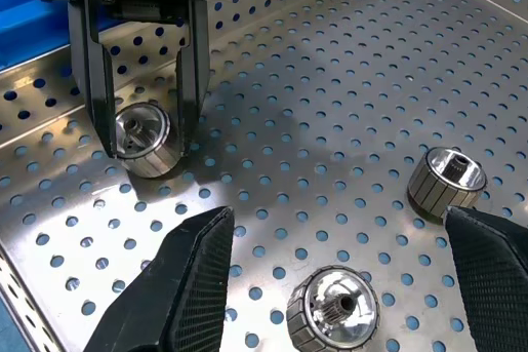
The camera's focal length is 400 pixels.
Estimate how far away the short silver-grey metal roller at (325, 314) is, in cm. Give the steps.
Actual size ≈ 4.0 cm
Edge pixels: (287, 324), (376, 301)
Size in the image = √((376 − 287)² + (324 − 301)²) = 92 px
Depth = focal length × actual size ÷ size in the image = 400 × 4.0 ÷ 92 = 17.4 cm
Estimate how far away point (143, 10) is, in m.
0.196
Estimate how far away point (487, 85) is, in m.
0.285
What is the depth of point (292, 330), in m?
0.175
